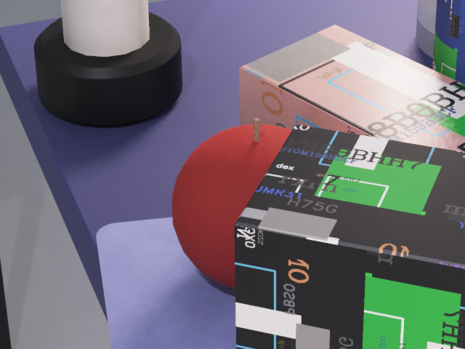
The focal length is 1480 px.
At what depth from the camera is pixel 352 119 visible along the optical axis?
63.5 centimetres

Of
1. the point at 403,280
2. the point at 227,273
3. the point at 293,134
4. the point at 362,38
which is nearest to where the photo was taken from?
the point at 403,280

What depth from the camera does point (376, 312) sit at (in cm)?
41.7

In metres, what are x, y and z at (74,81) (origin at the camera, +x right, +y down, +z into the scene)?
(-0.080, -0.047, 0.749)

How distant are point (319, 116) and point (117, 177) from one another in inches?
4.96

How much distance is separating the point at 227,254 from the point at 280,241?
19.6cm

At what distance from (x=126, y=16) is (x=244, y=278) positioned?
34.5 cm

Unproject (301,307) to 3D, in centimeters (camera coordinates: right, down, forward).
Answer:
(2.0, 3.8, 42.5)

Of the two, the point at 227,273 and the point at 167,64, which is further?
the point at 167,64

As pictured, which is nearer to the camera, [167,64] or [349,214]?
[349,214]

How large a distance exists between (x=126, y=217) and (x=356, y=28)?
0.739 feet

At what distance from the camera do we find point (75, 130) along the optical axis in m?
0.763

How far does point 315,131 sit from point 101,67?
30.6 cm

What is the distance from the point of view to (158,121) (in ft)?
2.525

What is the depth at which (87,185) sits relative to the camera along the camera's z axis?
719mm

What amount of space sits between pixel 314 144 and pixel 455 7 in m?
0.224

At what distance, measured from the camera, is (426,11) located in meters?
0.815

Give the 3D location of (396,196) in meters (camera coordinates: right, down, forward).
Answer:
(0.047, 0.006, 0.428)

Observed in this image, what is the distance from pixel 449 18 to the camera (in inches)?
26.00

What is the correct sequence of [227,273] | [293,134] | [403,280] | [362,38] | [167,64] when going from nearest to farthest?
[403,280]
[293,134]
[227,273]
[362,38]
[167,64]

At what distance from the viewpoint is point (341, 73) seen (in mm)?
670

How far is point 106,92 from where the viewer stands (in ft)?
2.459
